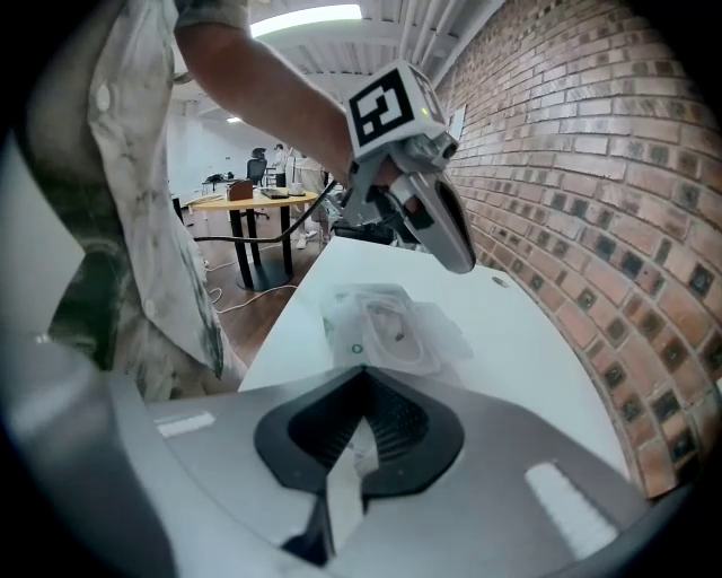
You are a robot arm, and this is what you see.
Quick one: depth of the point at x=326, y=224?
The point at x=326, y=224 sits about 169.3cm away.
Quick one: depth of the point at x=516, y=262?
The point at x=516, y=262 sits about 45.1cm away.
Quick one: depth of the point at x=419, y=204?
The point at x=419, y=204 sits about 12.2cm away.
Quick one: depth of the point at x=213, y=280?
The point at x=213, y=280 sits about 130.3cm away.
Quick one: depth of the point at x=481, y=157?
The point at x=481, y=157 sits about 65.4cm away.
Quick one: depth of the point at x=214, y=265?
The point at x=214, y=265 sits about 147.5cm away.
